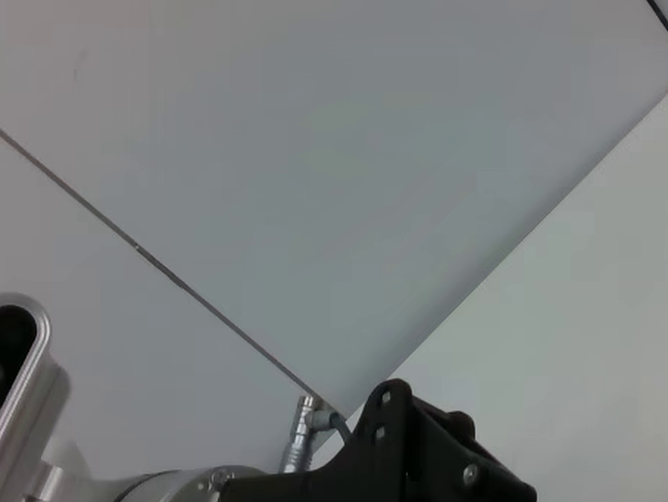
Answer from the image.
In three-dimensional space, how far apart are the point at column 452, row 390 and the point at column 318, row 130?
21.2 centimeters.
In three-dimensional space, how far apart are the point at column 58, row 320 and the point at column 481, row 167?
33.0 centimeters.
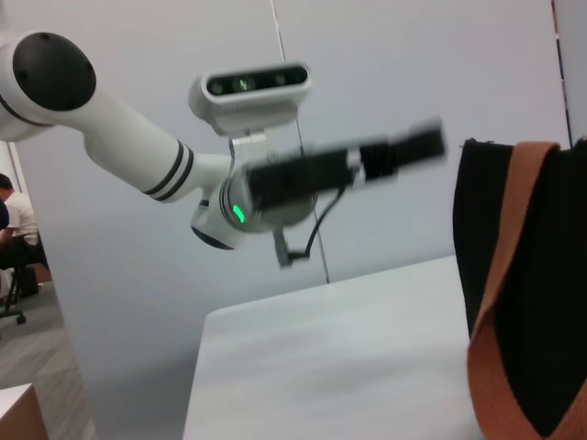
In three-dimensional space, how far apart are the point at column 389, row 188 and the point at column 158, row 151?
41.6 centimeters.
In three-dimensional space, how far apart are the point at column 397, row 99 and the point at column 92, row 368?
59.3 centimeters.
